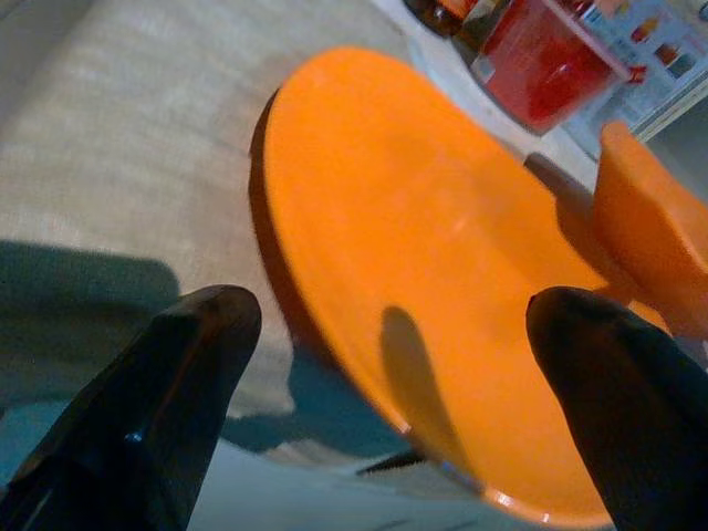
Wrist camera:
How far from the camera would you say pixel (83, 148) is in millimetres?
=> ~127 mm
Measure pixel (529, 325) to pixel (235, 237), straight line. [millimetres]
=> ~90 mm
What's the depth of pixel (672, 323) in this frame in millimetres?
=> ~251 mm
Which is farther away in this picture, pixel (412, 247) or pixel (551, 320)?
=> Pixel (412, 247)
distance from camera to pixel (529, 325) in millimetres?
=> ~105 mm
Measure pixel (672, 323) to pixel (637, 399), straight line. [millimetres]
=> ~226 mm
